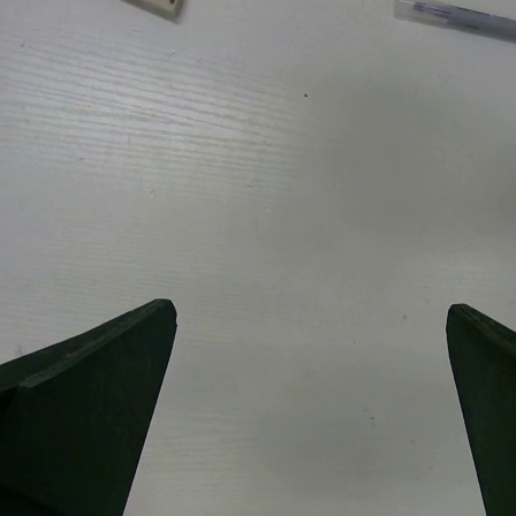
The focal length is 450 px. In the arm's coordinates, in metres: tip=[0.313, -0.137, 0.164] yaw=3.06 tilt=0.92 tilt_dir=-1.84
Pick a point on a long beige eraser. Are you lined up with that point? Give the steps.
Long beige eraser: pixel (164, 1)
Spot straight below the gripper: (264, 287)
Error right in the image ≈ -0.061 m
Error up in the image ≈ 0.173 m
Image right, in the arm's axes = (cos(yaw), sin(yaw)) = (cos(3.06), sin(3.06)) = (-0.997, 0.082)
Image up, in the arm's axes = (-sin(yaw), cos(yaw)) = (-0.082, -0.997)
Move = error right · image right + error up · image up = -0.061 · (-0.997, 0.082) + 0.173 · (-0.082, -0.997) = (0.047, -0.177) m
New position = tip + move = (0.313, -0.137) + (0.047, -0.177) = (0.360, -0.314) m
Length of the move = √(0.047² + (-0.177)²) = 0.183 m
Lined up (within 0.02 m)? 0.183 ≥ 0.02, so no
